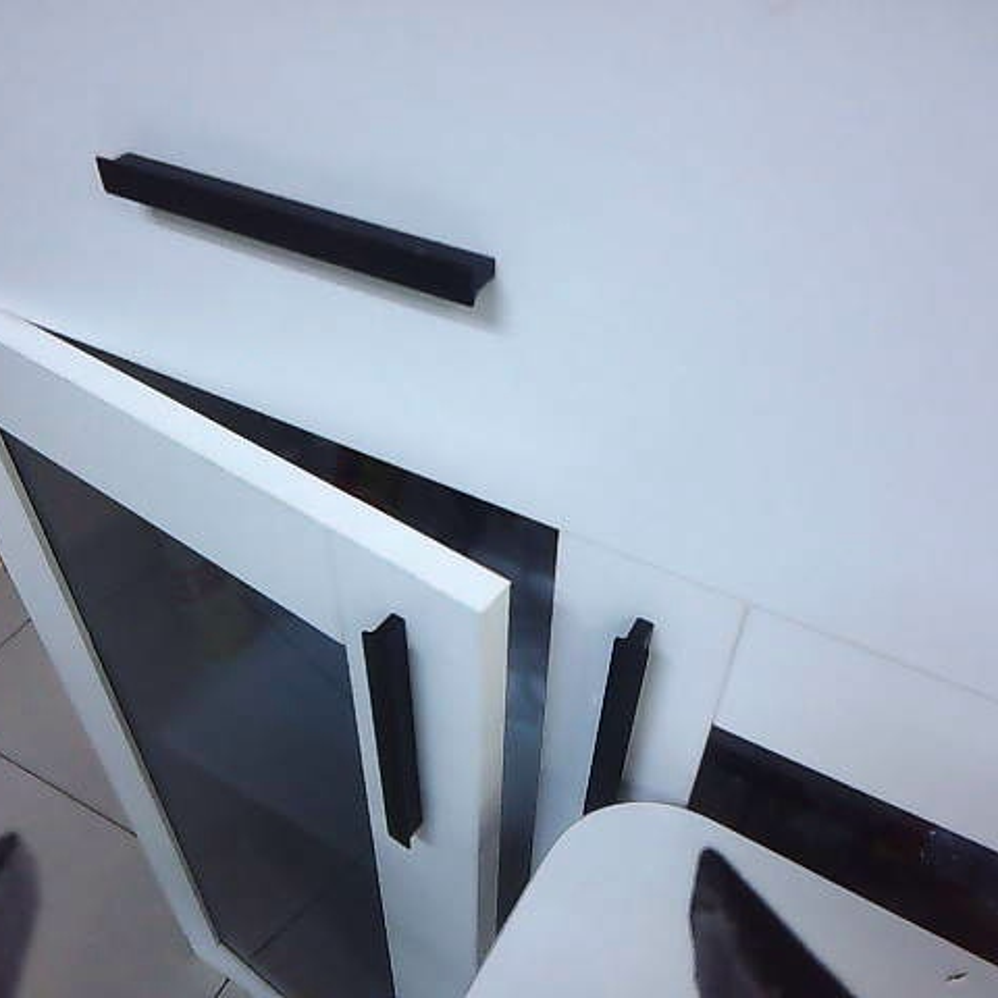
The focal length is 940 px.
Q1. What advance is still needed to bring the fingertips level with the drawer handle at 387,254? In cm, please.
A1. 21.4 centimetres

